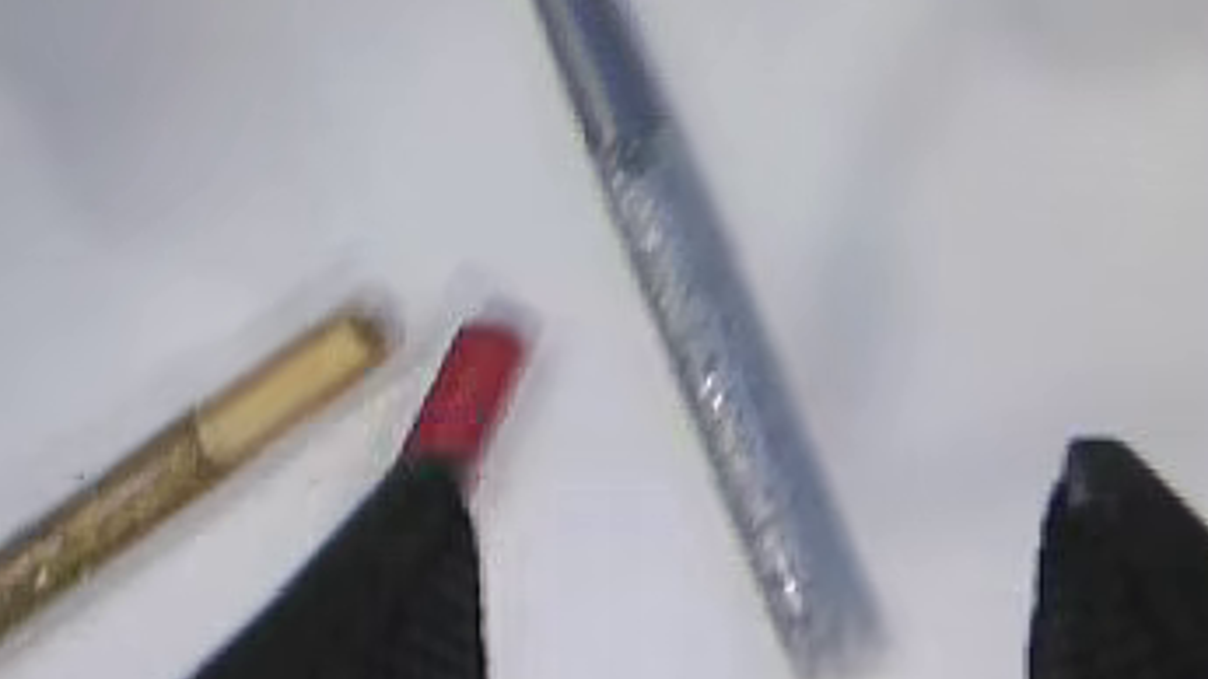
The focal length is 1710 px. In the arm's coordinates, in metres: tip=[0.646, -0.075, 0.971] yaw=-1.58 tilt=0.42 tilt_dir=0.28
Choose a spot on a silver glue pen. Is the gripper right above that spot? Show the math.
Silver glue pen: pixel (695, 309)
Spot straight below the gripper: (856, 258)
Gap right in the picture ~ -0.026 m
Gap up in the picture ~ -0.007 m
Picture right, in the arm's axes = (cos(yaw), sin(yaw)) = (cos(-1.58), sin(-1.58)) = (-0.009, -1.000)
Picture up, in the arm's axes = (-sin(yaw), cos(yaw)) = (1.000, -0.009)
Move = gap right * picture right + gap up * picture up = -0.026 * (-0.009, -1.000) + (-0.007) * (1.000, -0.009) = (-0.007, 0.026) m
Goal = tip + move = (0.646, -0.075) + (-0.007, 0.026) = (0.639, -0.049) m
Length of the move = sqrt((-0.007)**2 + 0.026**2) = 0.027 m
Lined up (within 0.02 m)? 0.027 >= 0.02, so no
